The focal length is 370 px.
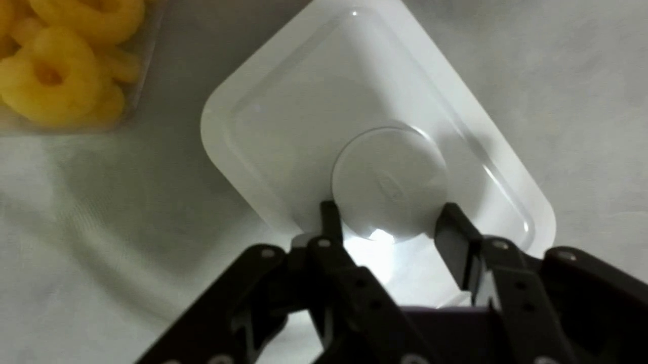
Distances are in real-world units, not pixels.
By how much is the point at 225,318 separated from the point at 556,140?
0.673 ft

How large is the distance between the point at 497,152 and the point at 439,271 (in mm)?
68

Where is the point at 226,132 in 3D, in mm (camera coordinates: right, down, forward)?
(-44, -23, 164)

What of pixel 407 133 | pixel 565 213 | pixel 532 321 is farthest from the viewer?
pixel 565 213

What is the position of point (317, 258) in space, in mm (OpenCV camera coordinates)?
(-3, 23, 116)

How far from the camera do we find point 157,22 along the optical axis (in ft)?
0.594

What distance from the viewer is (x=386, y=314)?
0.085 metres

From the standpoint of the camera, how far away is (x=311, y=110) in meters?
0.165

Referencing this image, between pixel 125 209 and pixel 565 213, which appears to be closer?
pixel 125 209

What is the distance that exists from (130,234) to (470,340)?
6.84 inches

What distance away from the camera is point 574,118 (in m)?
0.211

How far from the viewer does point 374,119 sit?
16.7cm

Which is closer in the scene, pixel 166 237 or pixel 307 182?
pixel 307 182

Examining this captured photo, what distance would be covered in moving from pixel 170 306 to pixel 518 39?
0.236 metres

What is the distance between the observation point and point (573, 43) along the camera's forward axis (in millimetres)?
204

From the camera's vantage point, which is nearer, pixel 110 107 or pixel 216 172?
pixel 110 107

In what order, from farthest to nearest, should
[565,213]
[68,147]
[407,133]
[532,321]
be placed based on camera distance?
1. [565,213]
2. [68,147]
3. [407,133]
4. [532,321]

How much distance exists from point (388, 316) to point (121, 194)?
162 mm

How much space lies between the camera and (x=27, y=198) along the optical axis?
186 mm

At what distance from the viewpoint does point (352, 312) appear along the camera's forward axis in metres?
0.086

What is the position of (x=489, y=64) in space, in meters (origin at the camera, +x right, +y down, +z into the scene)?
(0.088, -0.064, 0.200)

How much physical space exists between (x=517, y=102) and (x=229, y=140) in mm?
156

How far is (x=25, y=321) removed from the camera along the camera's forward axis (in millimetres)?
193
